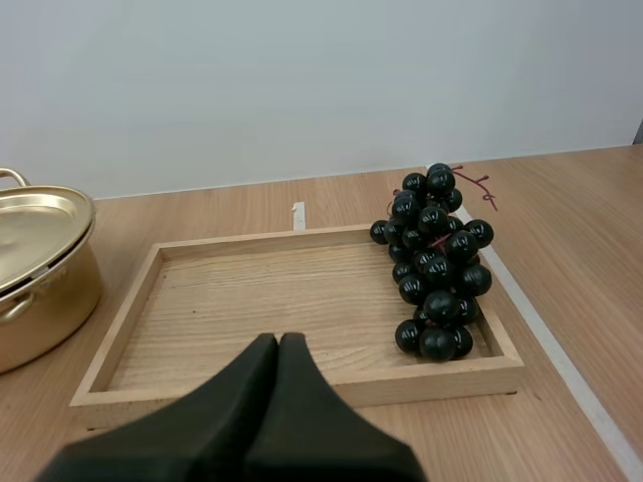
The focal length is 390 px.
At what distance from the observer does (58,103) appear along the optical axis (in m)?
0.412

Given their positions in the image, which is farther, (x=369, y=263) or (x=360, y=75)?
(x=360, y=75)

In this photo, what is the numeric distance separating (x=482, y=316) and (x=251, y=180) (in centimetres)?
32.4

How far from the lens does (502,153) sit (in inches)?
18.89

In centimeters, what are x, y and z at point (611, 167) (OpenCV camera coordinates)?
(32.7, -8.9, 44.2)

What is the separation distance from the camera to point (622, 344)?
25.2 centimetres

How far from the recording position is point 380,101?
0.433 metres

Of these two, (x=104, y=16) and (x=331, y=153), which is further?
(x=331, y=153)

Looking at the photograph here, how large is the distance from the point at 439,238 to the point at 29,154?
46.5 cm

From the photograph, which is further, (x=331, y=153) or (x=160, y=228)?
(x=331, y=153)

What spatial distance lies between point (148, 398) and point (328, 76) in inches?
13.58

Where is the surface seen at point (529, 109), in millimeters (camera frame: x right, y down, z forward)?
(237, -157, 449)

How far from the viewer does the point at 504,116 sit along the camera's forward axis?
45.2cm

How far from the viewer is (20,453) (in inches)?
8.88

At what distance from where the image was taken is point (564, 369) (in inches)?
9.48

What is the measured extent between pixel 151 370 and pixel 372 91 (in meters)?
0.346

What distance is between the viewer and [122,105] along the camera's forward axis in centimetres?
41.7

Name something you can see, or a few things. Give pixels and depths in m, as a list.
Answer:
- wooden tray (241, 297): 0.305 m
